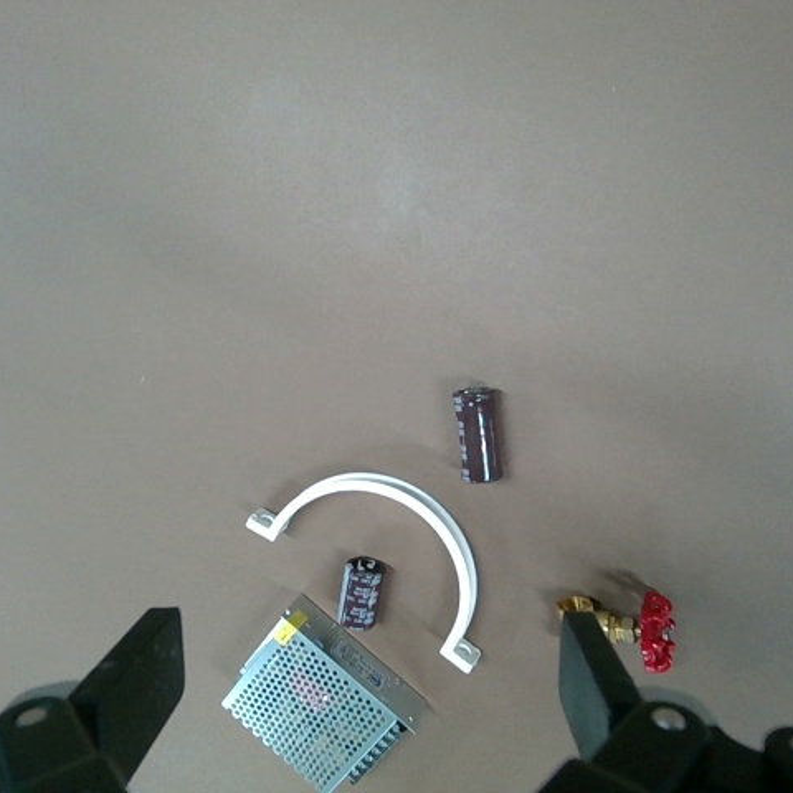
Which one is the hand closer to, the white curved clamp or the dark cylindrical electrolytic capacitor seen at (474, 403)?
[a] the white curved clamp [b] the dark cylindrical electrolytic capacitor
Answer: b
